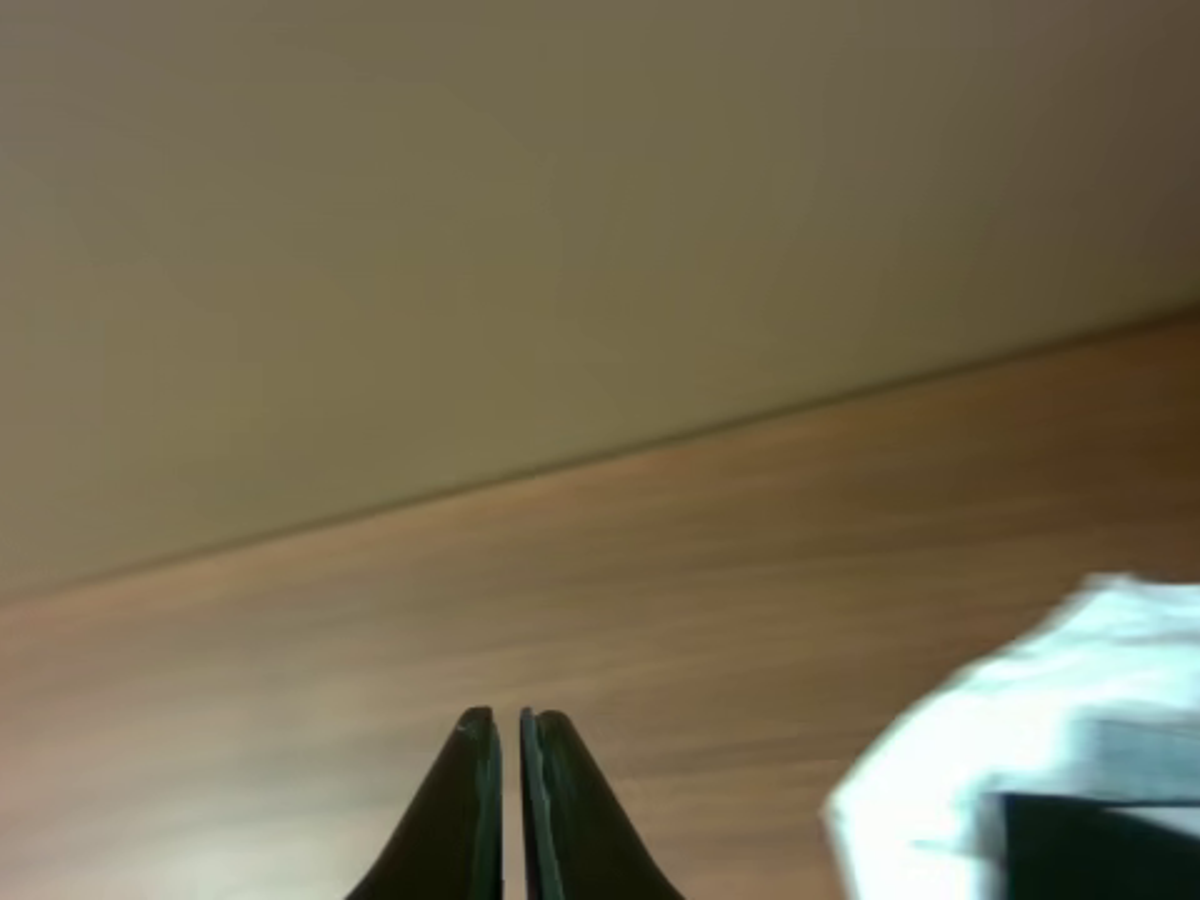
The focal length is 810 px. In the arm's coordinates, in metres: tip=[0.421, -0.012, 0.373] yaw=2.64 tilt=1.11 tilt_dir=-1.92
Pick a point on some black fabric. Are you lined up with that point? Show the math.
Black fabric: at (1088, 853)
Going straight down, the gripper lands: below the picture
Gap right in the picture ~ 0.145 m
Gap up in the picture ~ 0.047 m
Picture right, in the arm's axes = (cos(yaw), sin(yaw)) = (cos(2.64), sin(2.64)) = (-0.877, 0.481)
Picture up, in the arm's axes = (-sin(yaw), cos(yaw)) = (-0.481, -0.877)
Move = gap right * picture right + gap up * picture up = 0.145 * (-0.877, 0.481) + 0.047 * (-0.481, -0.877) = (-0.150, 0.029) m
New position = tip + move = (0.421, -0.012) + (-0.150, 0.029) = (0.271, 0.017) m
Length of the move = sqrt((-0.150)**2 + 0.029**2) = 0.153 m
Lined up (within 0.02 m)? 0.153 >= 0.02, so no
